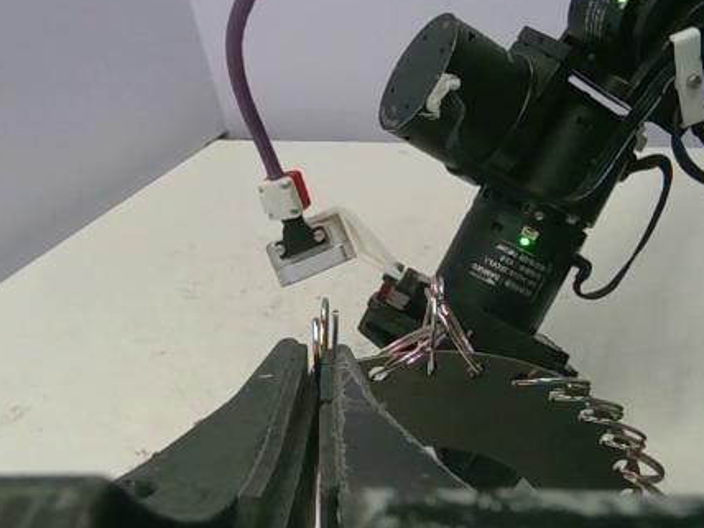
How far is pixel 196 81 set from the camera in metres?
0.99

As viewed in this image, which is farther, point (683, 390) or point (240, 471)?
point (683, 390)

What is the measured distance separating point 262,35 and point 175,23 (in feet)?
0.39

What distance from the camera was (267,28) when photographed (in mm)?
926

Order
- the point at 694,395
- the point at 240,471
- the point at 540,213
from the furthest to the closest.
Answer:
the point at 694,395
the point at 540,213
the point at 240,471

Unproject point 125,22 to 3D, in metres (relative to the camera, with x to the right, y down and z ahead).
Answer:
(-0.279, -0.297, 0.875)

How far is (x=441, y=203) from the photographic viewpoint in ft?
2.26

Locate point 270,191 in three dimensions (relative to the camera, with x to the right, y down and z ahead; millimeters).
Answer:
(-38, -33, 331)

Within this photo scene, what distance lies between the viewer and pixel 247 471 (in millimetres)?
80

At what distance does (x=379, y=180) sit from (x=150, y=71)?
365 mm

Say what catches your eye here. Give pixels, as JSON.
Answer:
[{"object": "keyring", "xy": [592, 405]}]

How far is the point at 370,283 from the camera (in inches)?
23.20

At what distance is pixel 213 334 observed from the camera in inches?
22.36

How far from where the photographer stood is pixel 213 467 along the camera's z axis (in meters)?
0.08

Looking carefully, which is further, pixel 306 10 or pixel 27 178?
pixel 306 10

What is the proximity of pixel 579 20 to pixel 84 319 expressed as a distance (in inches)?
19.25

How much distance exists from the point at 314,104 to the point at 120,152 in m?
0.26

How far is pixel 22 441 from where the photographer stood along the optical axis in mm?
497
